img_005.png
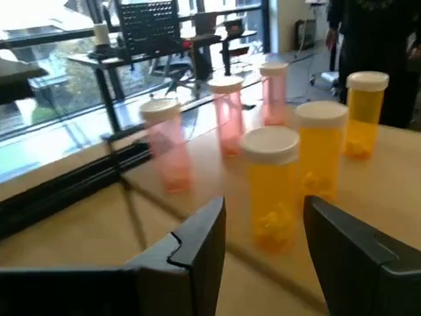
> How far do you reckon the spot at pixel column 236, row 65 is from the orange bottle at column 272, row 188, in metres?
4.37 metres
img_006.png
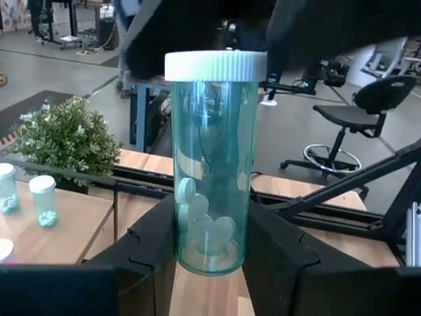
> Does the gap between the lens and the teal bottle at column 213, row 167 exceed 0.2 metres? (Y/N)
N
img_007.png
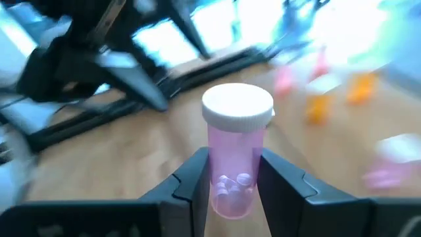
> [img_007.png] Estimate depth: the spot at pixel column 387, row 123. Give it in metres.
0.27 metres
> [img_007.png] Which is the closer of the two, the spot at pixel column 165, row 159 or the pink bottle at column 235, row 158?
The pink bottle at column 235, row 158
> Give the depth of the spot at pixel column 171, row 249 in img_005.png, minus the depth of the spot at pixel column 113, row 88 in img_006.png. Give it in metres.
-3.65 metres
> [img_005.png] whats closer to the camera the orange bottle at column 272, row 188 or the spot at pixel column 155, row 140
The orange bottle at column 272, row 188
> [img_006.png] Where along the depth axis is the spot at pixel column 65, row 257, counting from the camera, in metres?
0.30 metres
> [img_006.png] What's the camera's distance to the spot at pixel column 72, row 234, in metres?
0.32 metres
